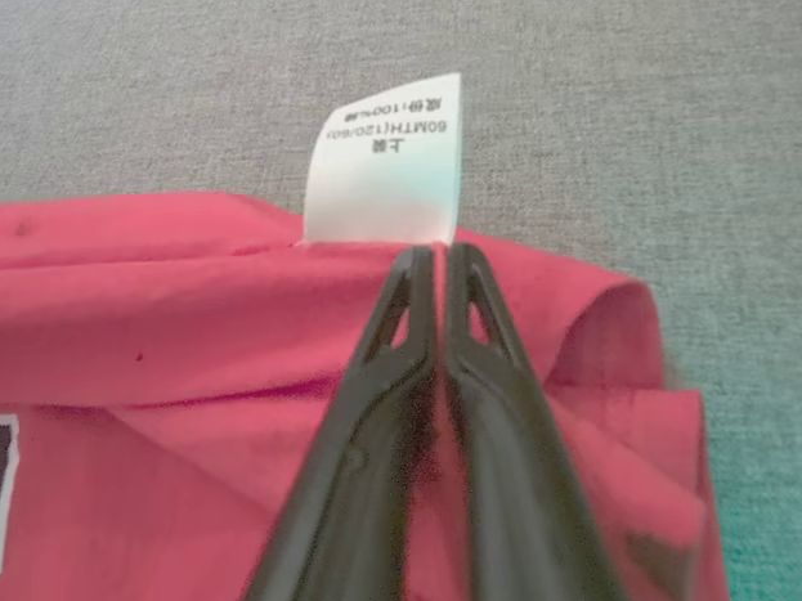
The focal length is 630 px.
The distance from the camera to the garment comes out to thirteen centimetres.
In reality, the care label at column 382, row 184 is three centimetres wide.
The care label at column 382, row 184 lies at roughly eleven centimetres from the camera.
